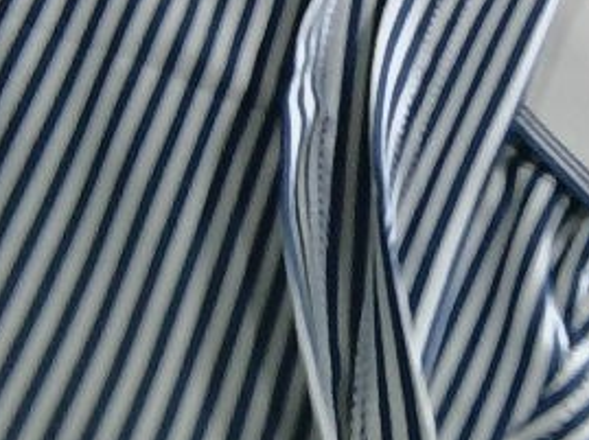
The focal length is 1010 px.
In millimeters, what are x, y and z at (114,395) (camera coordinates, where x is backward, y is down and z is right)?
(-190, 32, -33)

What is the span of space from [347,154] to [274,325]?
0.038m

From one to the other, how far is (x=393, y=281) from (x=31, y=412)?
0.231 ft

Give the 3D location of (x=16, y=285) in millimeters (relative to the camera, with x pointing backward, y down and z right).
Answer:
(-196, 12, -53)

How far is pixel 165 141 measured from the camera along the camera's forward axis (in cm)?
21.2

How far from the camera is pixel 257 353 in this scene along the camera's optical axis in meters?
0.197

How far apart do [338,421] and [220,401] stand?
2.3 cm

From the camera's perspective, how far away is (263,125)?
0.216 m

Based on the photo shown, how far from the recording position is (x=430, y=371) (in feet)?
0.650

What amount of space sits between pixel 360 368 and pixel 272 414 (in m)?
0.019

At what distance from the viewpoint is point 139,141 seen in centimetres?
21.2

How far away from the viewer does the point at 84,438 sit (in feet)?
0.610

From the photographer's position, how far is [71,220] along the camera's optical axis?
0.668ft

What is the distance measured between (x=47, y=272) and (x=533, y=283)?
3.88 inches

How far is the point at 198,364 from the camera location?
7.65 inches

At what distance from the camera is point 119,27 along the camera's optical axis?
22.1 centimetres

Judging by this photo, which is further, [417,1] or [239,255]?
[417,1]

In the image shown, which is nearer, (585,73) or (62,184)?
(62,184)

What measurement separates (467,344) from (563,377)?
0.020 meters

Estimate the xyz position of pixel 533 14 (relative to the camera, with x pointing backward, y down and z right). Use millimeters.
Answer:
(-234, -48, 56)
